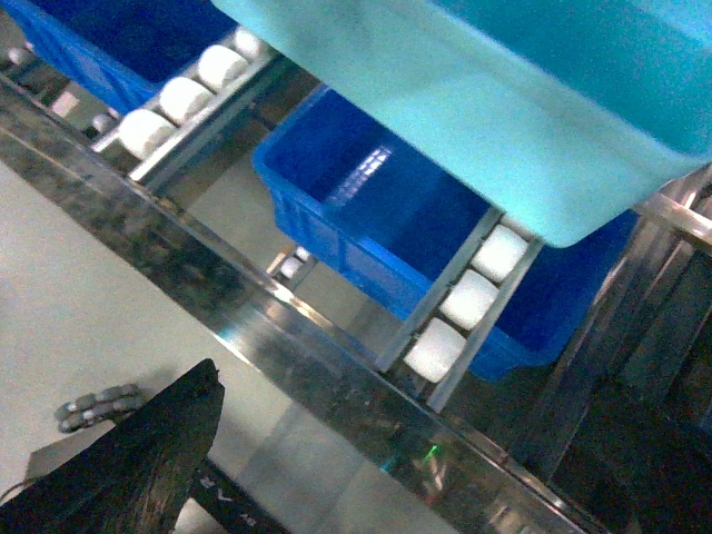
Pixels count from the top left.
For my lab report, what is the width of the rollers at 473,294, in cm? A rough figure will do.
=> About 4 centimeters.
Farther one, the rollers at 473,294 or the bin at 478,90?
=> Farther: the rollers
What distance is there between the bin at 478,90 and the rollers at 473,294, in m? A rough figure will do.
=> Just about 0.11 meters.
